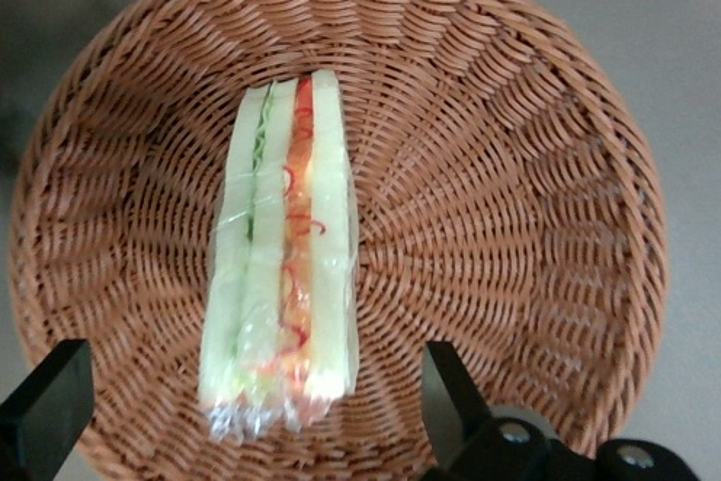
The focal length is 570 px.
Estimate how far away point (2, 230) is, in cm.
31.5
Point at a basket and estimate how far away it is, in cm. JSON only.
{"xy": [489, 162], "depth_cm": 27.7}
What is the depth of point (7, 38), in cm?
30.2
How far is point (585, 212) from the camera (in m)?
0.257
